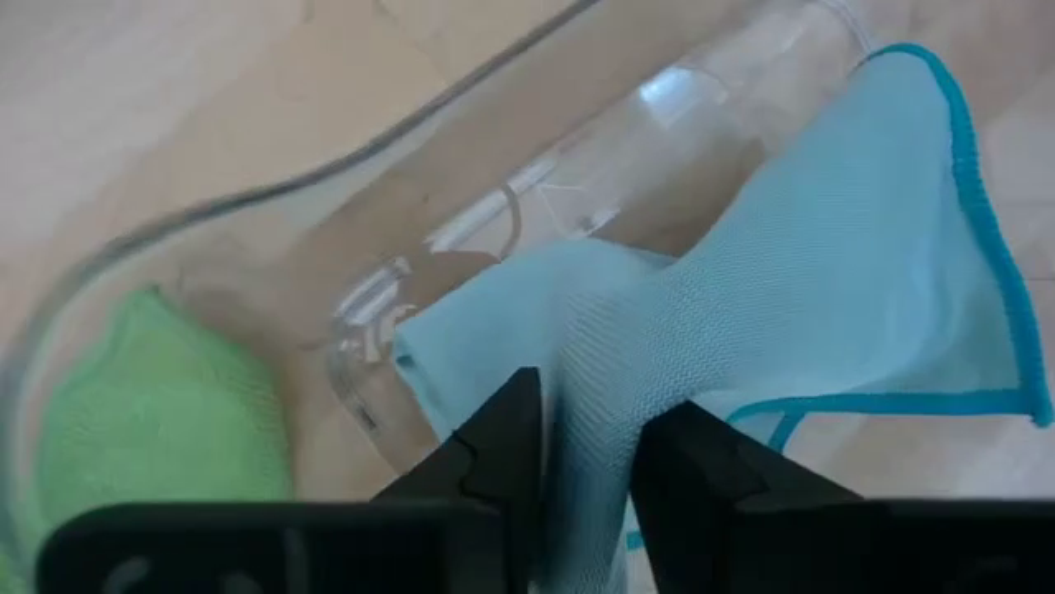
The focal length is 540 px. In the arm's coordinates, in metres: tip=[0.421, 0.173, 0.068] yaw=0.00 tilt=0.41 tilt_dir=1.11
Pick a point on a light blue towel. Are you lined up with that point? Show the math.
Light blue towel: at (731, 322)
Going straight down, the gripper lands at: (524, 363)
Error right in the image ≈ 0.022 m
Error up in the image ≈ 0.015 m
Image right, in the arm's axes = (cos(yaw), sin(yaw)) = (cos(0.00), sin(0.00)) = (1.000, 0.000)
Image up, in the arm's axes = (-sin(yaw), cos(yaw)) = (0.000, 1.000)
Move = error right × image right + error up × image up = 0.022 × (1.000, 0.000) + 0.015 × (0.000, 1.000) = (0.022, 0.015) m
Goal = tip + move = (0.421, 0.173) + (0.022, 0.015) = (0.443, 0.188) m
Length of the move = √(0.022² + 0.015²) = 0.027 m
Lined up (within 0.02 m)? 0.027 ≥ 0.02, so no
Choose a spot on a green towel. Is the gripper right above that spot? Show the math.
Green towel: at (162, 431)
Going straight down, the gripper lands at: (524, 363)
Error right in the image ≈ -0.103 m
Error up in the image ≈ -0.016 m
Image right, in the arm's axes = (cos(yaw), sin(yaw)) = (cos(0.00), sin(0.00)) = (1.000, 0.000)
Image up, in the arm's axes = (-sin(yaw), cos(yaw)) = (0.000, 1.000)
Move = error right × image right + error up × image up = -0.103 × (1.000, 0.000) + (-0.016) × (0.000, 1.000) = (-0.103, -0.016) m
Goal = tip + move = (0.421, 0.173) + (-0.103, -0.016) = (0.318, 0.157) m
Length of the move = √((-0.103)² + (-0.016)²) = 0.104 m
Lined up (within 0.02 m)? 0.104 ≥ 0.02, so no
